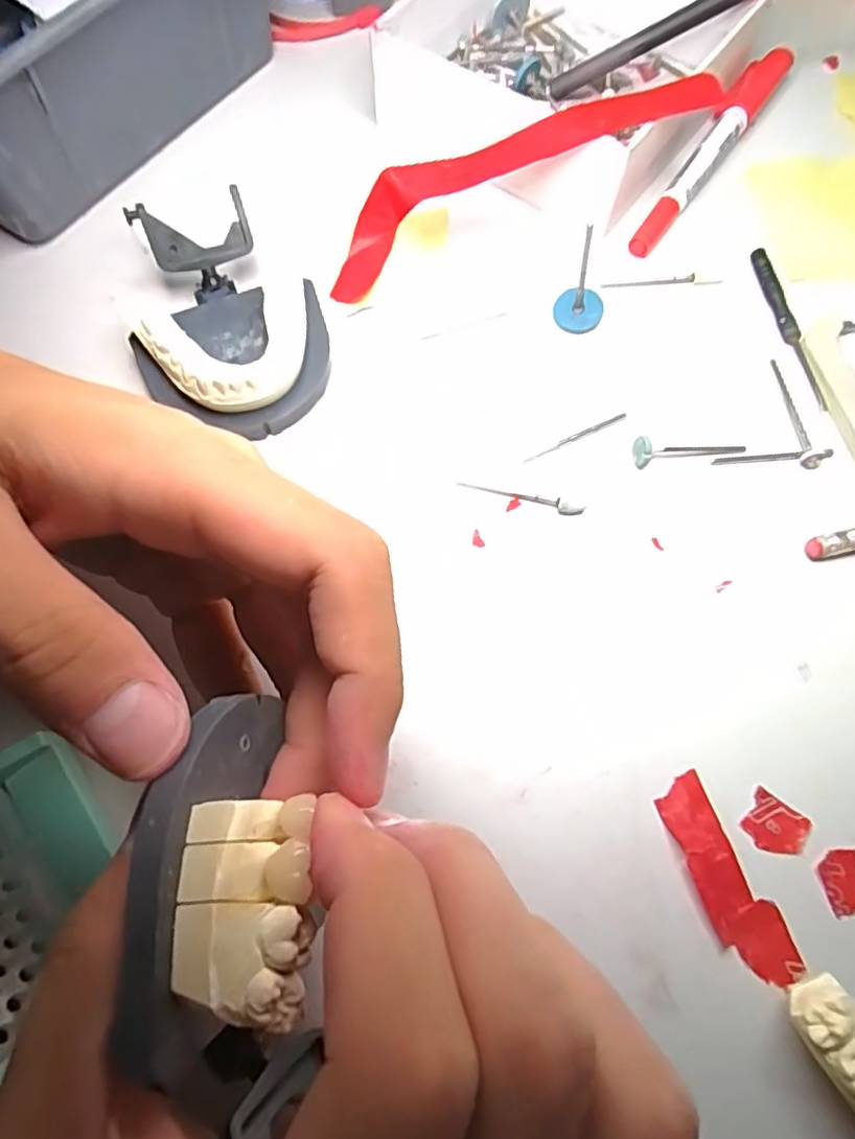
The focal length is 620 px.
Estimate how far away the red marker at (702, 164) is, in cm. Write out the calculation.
Edges: (783, 47), (631, 254)
Real size across the view: about 11.3 cm
Size in the image = sqrt((783 - 631)^2 + (254 - 47)^2) = 257 px
Distance from the camera = focal length * real size / size in the image = 620 * 11.3 / 257 = 27.3 cm
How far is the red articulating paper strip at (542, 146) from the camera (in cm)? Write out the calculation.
Edges: (331, 292), (717, 79)
Real size across the view: about 17.2 cm
Size in the image = sqrt((717 - 331)^2 + (292 - 79)^2) = 441 px
Distance from the camera = focal length * real size / size in the image = 620 * 17.2 / 441 = 24.2 cm
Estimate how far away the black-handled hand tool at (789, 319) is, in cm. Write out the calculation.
Edges: (754, 250), (824, 410)
Real size across the view: about 6.8 cm
Size in the image = sqrt((824 - 754)^2 + (410 - 250)^2) = 175 px
Distance from the camera = focal length * real size / size in the image = 620 * 6.8 / 175 = 24.1 cm
